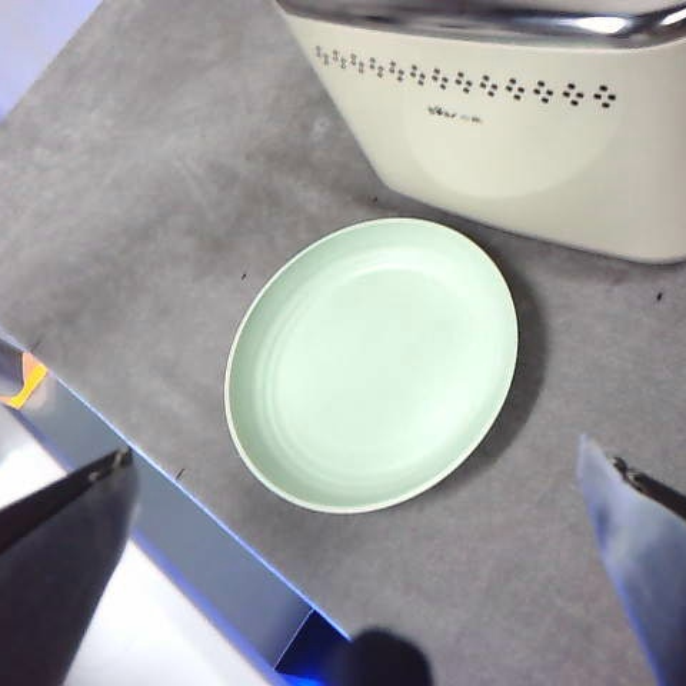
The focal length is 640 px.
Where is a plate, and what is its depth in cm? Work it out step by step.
Location: (376, 365)
Opposite edges: (268, 489), (473, 243)
Size in the image = √((473 − 268)² + (489 − 243)²) = 320 px
True size ≈ 19.9 cm
Distance from the camera = focal length × true size ÷ size in the image = 640 × 19.9 ÷ 320 = 39.8 cm
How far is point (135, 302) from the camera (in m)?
0.55
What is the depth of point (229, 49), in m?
0.66
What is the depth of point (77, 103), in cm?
73.3
